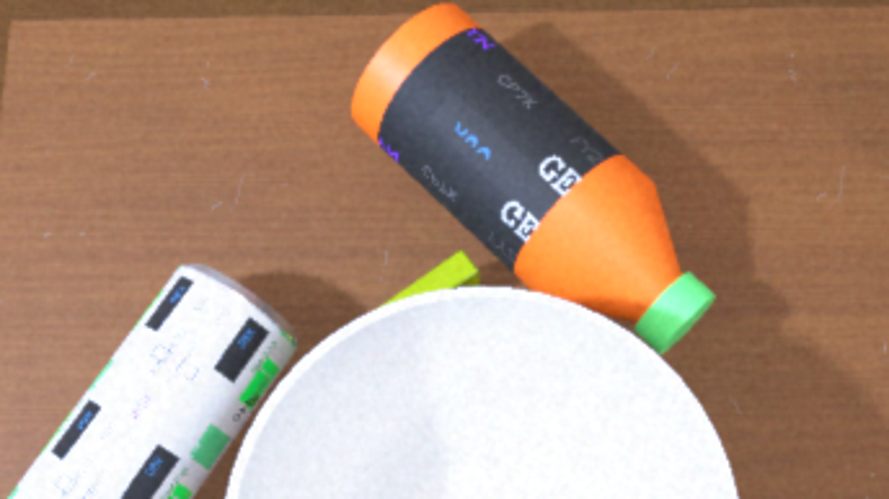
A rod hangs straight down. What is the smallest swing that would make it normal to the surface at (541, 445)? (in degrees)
49
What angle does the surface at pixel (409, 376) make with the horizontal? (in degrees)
64
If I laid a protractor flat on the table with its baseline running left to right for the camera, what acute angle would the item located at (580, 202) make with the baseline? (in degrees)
46
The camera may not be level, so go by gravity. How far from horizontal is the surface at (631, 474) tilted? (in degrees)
57
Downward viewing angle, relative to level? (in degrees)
69
